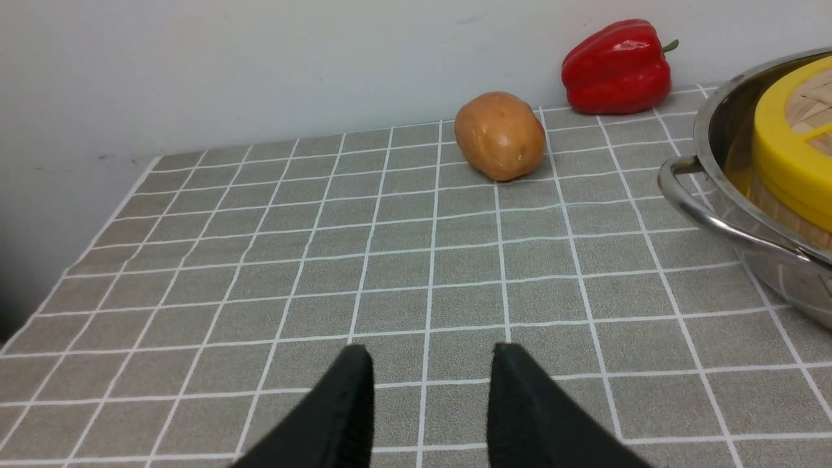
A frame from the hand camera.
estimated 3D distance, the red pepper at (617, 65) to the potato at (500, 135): 0.143 metres
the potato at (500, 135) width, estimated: 0.063 metres
